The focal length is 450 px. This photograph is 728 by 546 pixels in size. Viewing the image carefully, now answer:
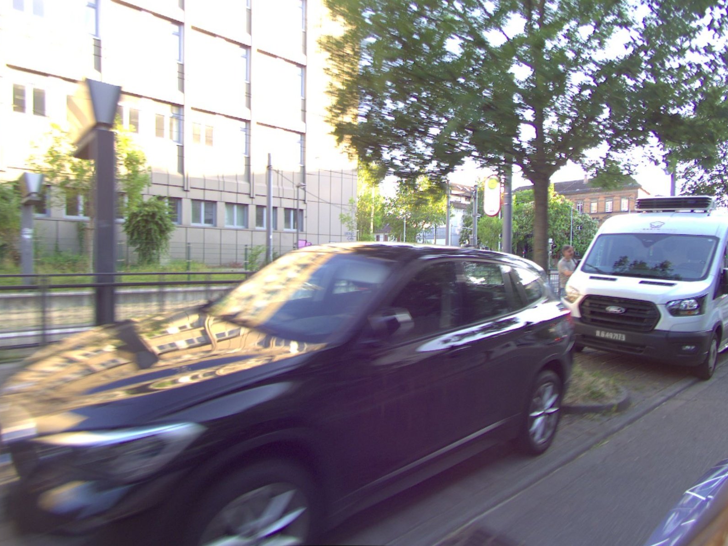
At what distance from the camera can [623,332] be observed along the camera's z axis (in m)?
6.50

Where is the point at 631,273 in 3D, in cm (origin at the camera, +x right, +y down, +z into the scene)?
(400, 0, 703)

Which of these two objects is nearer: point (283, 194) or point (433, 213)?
point (283, 194)

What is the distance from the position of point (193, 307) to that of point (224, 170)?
26666 mm

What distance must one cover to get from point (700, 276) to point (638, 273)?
755 mm

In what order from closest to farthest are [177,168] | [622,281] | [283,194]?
[622,281] < [177,168] < [283,194]

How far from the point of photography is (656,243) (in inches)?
325

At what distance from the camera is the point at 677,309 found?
20.9 feet

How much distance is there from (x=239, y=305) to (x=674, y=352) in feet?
19.5

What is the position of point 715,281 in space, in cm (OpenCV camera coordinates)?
(478, 12, 646)

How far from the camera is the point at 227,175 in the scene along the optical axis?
91.8ft

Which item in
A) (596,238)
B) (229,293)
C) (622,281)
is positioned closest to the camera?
(229,293)

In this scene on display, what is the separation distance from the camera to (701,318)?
6.21 metres

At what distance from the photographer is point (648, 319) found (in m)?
6.36

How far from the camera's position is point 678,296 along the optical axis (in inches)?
247

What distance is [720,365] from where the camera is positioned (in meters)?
7.31

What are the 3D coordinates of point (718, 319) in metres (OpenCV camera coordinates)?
(4.76, 0.60, 6.40)

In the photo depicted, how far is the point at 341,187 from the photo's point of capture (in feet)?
113

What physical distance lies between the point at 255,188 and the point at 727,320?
26.4 meters

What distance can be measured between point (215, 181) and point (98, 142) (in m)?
22.6

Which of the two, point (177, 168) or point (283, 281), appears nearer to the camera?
point (283, 281)

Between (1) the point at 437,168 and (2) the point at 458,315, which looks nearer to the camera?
(2) the point at 458,315

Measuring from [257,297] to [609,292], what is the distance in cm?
564
